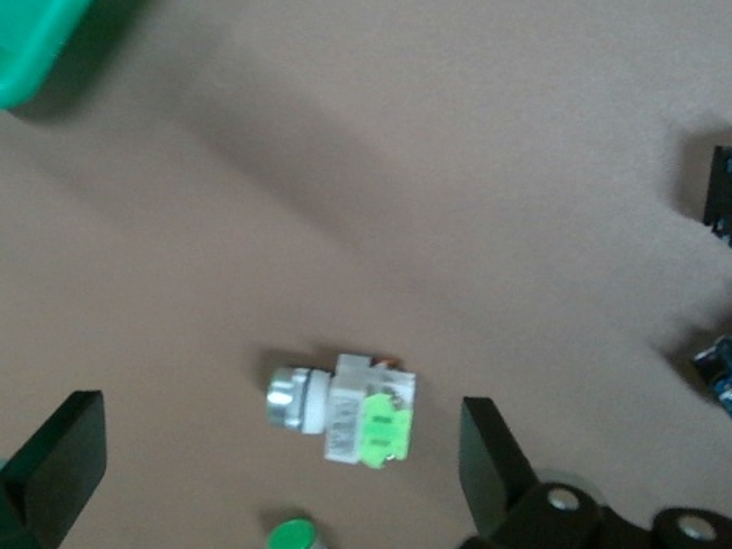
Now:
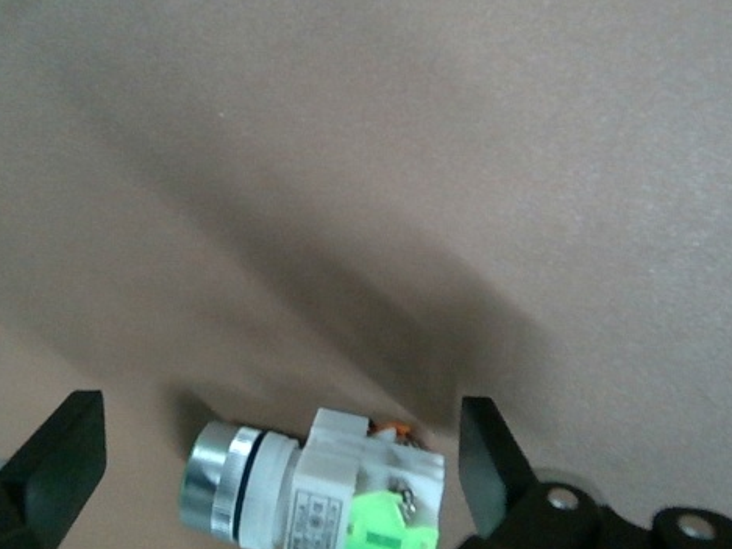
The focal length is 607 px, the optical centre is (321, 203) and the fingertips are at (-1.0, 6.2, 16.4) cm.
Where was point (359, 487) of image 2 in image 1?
[367, 393]
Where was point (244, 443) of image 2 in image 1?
[300, 376]
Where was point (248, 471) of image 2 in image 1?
[306, 390]
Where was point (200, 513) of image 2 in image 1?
[278, 416]
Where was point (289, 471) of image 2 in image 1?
[327, 389]
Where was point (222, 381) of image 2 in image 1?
[282, 343]
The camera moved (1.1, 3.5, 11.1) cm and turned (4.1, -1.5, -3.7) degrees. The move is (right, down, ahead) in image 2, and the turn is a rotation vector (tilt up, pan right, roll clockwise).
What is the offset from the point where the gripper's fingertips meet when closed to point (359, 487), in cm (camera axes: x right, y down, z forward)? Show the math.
In image 1: (367, 393)
Lens distortion: small
Corrected for the turn = (367, 393) rotated by (-4.1, 1.5, 3.7) degrees = (370, 446)
Disparity in y = 446 - 487 = -41 px
Pixels from centre = 446 - 203 = 243 px
Depth = (focal length * move down - pixels from centre * move ahead) / disparity = (607 * 3.5 - 243 * 11.1) / (-41) = (2124.5 - 2697.3) / (-41) = -572.8 / (-41) = 14.0 cm
Right of the camera = (x - centre x) * depth / focal length = (359 - 321) * 14.0 / 607 = 0.9 cm
Down from the camera = (y - centre y) * depth / focal length = (487 - 203) * 14.0 / 607 = 6.6 cm
Offset = (right, down, depth) - fingertips = (0.9, 6.6, 14.0) - (-1.0, 6.2, 16.4) = (1.9, 0.4, -2.4) cm
Is that point where the fingertips would close? yes
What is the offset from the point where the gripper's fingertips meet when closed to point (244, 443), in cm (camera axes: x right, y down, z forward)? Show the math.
In image 1: (300, 376)
Lens distortion: small
Corrected for the turn = (300, 376) rotated by (-4.1, 1.5, 3.7) degrees = (303, 423)
Disparity in x = 303 - 244 = 59 px
Pixels from centre = 303 - 321 = -18 px
Depth = (focal length * move right - pixels from centre * move ahead) / disparity = (607 * 1.1 - (-18) * 11.1) / 59 = (667.7 - (-199.8)) / 59 = 867.5 / 59 = 14.7 cm
Right of the camera = (x - centre x) * depth / focal length = (244 - 321) * 14.7 / 607 = -1.9 cm
Down from the camera = (y - centre y) * depth / focal length = (443 - 203) * 14.7 / 607 = 5.8 cm
Offset = (right, down, depth) - fingertips = (-1.9, 5.8, 14.7) - (-1.0, 6.2, 16.4) = (-0.9, -0.4, -1.7) cm
Is that point where the fingertips would close? yes
